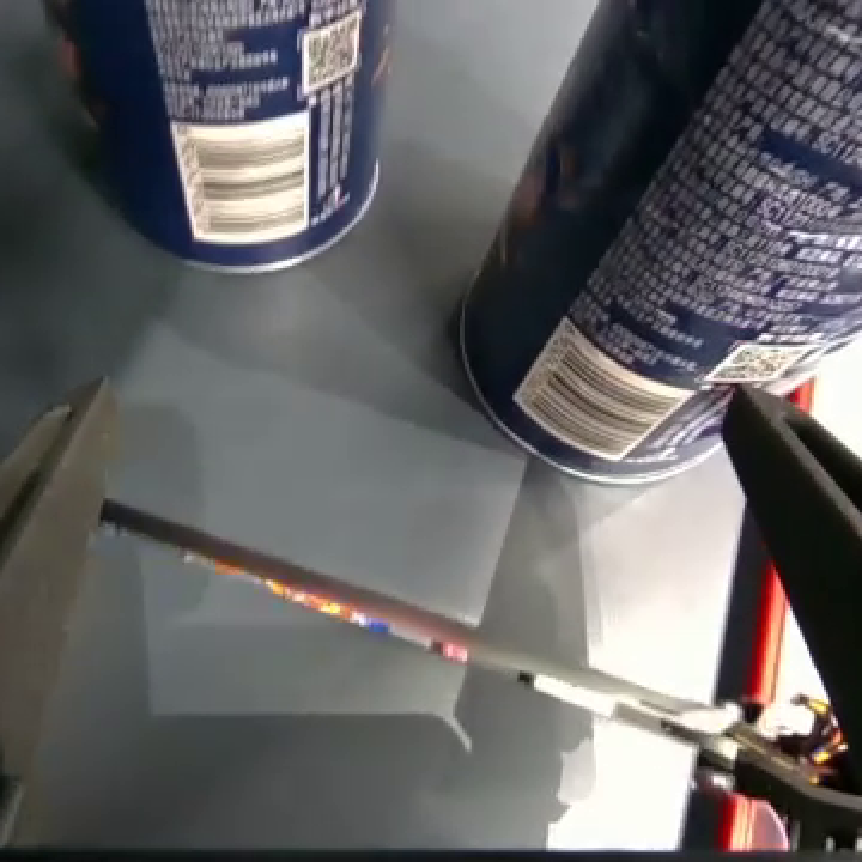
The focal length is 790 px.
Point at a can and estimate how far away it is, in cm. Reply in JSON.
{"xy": [238, 82], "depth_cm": 13.1}
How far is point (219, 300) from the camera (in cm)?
18.0
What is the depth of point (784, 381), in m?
0.13
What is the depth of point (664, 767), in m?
0.15
